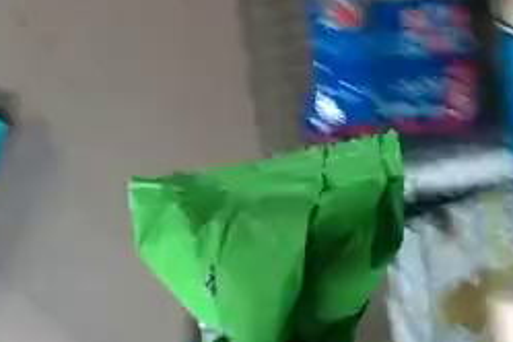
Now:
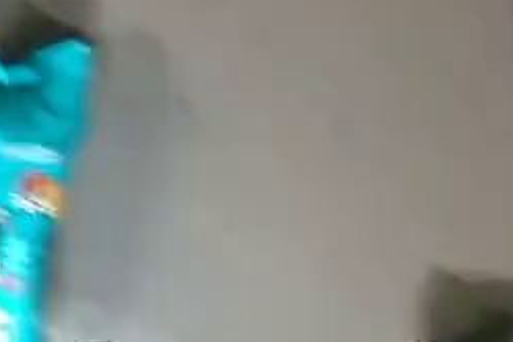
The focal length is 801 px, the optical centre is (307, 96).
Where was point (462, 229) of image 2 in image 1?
hidden
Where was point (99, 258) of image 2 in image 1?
out of view
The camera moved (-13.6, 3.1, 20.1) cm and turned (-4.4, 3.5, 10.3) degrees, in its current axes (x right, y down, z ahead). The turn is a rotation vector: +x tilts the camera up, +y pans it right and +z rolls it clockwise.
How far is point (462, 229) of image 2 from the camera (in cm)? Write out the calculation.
Match in image 1: hidden, so can't triangulate
Depth ≈ 33.7 cm
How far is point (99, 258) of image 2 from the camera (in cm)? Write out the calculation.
Match in image 1: out of view, so can't triangulate
Depth ≈ 30.7 cm
